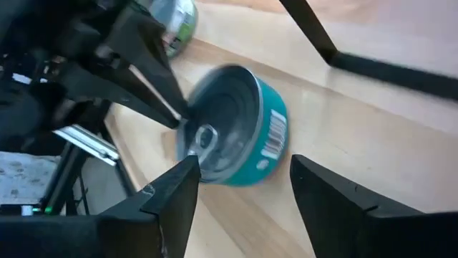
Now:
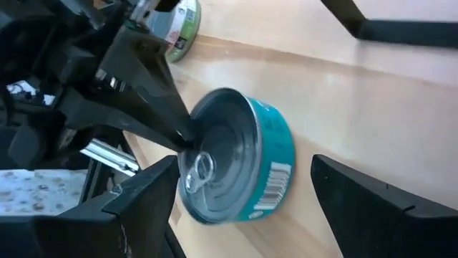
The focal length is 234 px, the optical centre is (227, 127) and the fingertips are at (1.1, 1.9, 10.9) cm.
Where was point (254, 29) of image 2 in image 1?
[246, 42]
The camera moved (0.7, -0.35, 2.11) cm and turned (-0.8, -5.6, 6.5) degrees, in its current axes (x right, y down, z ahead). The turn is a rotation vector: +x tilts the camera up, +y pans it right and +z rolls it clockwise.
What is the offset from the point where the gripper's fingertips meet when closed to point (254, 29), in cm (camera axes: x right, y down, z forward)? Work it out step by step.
In image 1: (246, 42)
Lens distortion: small
Without the rotation = (246, 42) rotated by (0.8, 5.6, -6.5) degrees = (259, 34)
Disparity in x = 259 − 254 = 5 px, too small to triangulate
Depth by eye ≈ 19.1 cm
Right of the camera = (x − centre x) × depth ÷ focal length = (254 − 227) × 19.1 ÷ 234 = 2.2 cm
Down from the camera = (y − centre y) × depth ÷ focal length = (29 − 127) × 19.1 ÷ 234 = -8.0 cm
Offset = (right, down, depth) − fingertips = (2.2, -8.0, 19.1) − (1.1, 1.9, 10.9) = (1.1, -9.9, 8.2) cm
Is that point where the fingertips would close? no
